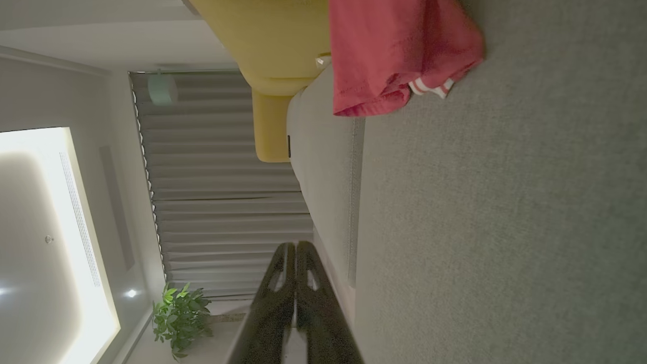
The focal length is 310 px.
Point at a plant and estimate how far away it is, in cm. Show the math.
Location: (180, 310)
Edge pixels: (154, 324), (207, 320)
Span in pixels = √((207 − 154)² + (324 − 320)²) = 53 px
Physical span ≈ 59.8 cm
Depth = focal length × physical span ÷ span in pixels = 310 × 59.8 ÷ 53 = 349.8 cm
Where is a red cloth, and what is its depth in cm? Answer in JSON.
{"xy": [407, 37], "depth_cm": 16.4}
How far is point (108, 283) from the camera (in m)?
3.42
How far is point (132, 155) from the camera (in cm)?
368.5
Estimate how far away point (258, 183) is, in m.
3.93
